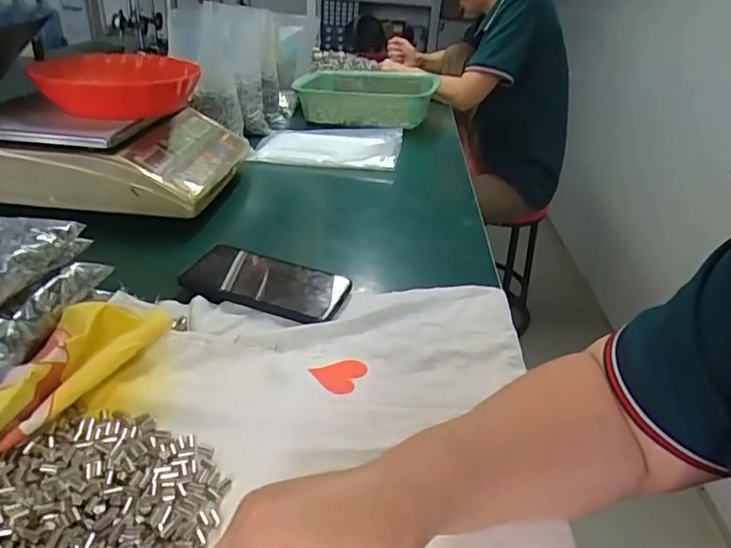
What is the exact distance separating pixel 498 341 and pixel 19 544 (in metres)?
0.374

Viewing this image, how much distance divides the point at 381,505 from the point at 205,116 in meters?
0.741

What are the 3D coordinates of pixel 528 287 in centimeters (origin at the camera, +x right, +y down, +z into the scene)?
(56.1, 4.7, 180.1)

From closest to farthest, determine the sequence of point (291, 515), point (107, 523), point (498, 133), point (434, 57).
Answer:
point (291, 515), point (107, 523), point (498, 133), point (434, 57)

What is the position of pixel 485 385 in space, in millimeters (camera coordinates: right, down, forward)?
(97, 90, 422)

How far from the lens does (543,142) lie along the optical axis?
52.88 inches

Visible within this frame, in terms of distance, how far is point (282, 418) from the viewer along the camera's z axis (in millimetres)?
380

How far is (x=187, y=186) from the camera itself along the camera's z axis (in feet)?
2.146

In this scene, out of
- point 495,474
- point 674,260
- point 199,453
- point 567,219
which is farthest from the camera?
point 674,260

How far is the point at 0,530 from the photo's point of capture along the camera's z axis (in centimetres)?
28.3

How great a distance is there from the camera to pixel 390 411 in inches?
15.53

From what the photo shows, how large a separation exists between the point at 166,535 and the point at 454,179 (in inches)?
43.32

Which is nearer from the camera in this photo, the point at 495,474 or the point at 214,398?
the point at 495,474

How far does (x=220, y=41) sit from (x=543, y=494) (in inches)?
33.69

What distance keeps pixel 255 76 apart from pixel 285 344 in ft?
2.366

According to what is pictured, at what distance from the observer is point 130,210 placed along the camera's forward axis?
64.0cm

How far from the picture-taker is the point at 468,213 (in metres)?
0.718

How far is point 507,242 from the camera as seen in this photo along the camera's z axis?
1657 mm

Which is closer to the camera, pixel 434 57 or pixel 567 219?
pixel 434 57

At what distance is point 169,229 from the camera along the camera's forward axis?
0.651 metres

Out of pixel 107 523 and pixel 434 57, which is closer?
pixel 107 523

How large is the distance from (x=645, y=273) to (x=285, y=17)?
1613 millimetres

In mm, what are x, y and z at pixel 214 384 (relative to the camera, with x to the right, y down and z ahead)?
(-119, 87, 411)
